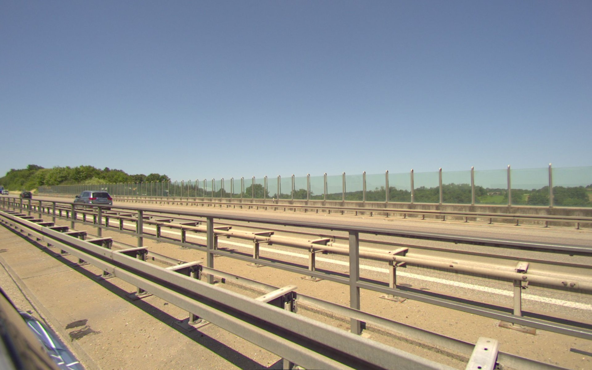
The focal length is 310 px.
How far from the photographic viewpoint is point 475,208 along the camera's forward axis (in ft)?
66.0

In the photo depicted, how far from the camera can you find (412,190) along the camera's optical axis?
2282cm

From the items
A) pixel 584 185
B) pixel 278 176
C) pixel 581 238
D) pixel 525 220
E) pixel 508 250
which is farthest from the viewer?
pixel 278 176

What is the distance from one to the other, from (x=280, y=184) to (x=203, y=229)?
1008 inches

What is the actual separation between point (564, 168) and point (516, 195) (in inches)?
106

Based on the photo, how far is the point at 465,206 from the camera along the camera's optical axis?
20462 mm

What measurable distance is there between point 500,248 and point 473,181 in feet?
41.1

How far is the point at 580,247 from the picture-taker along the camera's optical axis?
9913 millimetres

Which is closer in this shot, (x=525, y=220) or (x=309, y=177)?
(x=525, y=220)

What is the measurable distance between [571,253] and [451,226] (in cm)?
1022

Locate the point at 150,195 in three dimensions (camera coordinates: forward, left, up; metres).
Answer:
(52.76, 24.27, -1.92)

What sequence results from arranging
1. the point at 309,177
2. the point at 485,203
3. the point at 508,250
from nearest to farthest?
the point at 508,250
the point at 485,203
the point at 309,177

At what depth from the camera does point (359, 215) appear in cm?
2560

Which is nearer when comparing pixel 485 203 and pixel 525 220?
pixel 525 220

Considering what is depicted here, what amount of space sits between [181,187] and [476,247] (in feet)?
138

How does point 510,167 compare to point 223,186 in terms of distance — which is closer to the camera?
point 510,167

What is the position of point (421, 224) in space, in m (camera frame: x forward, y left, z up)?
(19.42, -8.22, -2.48)

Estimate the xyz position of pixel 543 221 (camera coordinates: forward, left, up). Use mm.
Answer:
(17822, -14625, -2122)

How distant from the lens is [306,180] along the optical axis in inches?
1171

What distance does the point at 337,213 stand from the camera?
89.1 feet

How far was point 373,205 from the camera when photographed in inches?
979

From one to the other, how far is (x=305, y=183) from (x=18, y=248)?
23849 mm

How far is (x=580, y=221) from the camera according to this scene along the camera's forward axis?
628 inches
